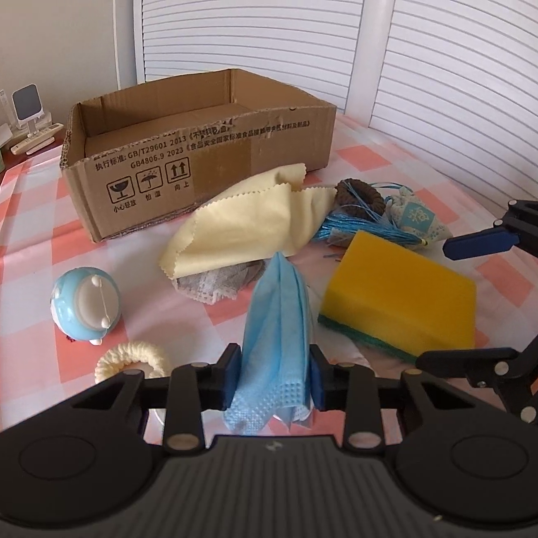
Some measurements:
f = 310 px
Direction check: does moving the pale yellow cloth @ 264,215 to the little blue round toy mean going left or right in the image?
left

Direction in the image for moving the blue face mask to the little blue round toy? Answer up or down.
up

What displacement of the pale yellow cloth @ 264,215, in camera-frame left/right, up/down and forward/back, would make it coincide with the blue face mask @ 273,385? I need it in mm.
right: 6, down: 89, back: 82

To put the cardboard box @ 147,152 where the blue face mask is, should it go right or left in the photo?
right

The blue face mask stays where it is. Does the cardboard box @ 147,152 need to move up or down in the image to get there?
down

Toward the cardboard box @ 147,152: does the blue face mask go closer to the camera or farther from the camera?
farther

